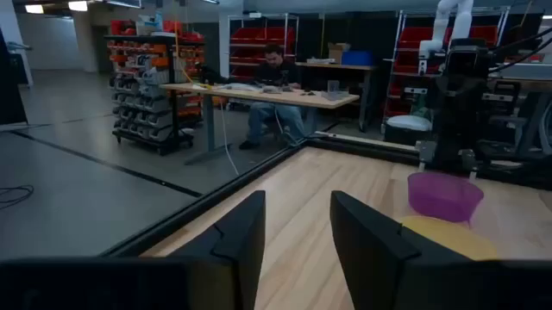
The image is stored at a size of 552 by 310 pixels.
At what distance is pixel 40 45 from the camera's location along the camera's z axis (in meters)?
4.934

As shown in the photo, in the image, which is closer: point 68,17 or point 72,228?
point 72,228

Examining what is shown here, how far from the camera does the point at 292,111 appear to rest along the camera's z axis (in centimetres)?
271.1

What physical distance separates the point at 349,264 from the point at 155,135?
324.9 cm

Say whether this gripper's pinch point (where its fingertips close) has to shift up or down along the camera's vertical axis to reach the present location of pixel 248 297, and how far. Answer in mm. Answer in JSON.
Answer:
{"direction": "down", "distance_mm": 18}

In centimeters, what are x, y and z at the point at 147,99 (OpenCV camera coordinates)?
(-140.5, -63.2, 300.0)

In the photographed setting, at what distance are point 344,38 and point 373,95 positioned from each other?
4.024 feet

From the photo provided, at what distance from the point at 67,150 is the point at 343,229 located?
12.076ft

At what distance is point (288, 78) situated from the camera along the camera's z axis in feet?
9.716

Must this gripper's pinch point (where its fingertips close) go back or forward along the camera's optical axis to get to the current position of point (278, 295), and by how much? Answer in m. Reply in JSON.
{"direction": "forward", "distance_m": 0.197}

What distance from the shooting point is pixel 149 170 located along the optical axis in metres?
2.589

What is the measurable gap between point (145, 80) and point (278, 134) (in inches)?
59.53

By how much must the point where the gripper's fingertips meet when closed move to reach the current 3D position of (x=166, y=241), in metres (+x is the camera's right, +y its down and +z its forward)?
(-0.164, 0.097, 0.275)

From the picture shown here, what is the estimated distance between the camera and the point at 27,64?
15.758ft

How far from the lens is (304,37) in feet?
18.022

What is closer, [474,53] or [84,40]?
[474,53]

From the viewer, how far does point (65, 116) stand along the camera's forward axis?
3964mm

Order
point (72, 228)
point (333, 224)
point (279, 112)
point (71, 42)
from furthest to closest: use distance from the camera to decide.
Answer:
point (71, 42) > point (279, 112) > point (72, 228) > point (333, 224)

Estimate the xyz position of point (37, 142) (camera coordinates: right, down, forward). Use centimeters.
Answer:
(-274.8, -17.6, 315.3)

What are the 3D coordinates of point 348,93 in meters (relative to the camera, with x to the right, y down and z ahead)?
(0.651, -0.601, 2.595)

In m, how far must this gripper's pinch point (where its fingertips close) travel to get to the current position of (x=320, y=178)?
0.518

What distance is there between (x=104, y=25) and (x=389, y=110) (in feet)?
17.721

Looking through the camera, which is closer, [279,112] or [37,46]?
[279,112]

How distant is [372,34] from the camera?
4.759m

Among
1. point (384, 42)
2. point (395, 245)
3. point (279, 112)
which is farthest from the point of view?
point (384, 42)

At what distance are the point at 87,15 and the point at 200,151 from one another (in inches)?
161.58

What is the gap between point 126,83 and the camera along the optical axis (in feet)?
10.352
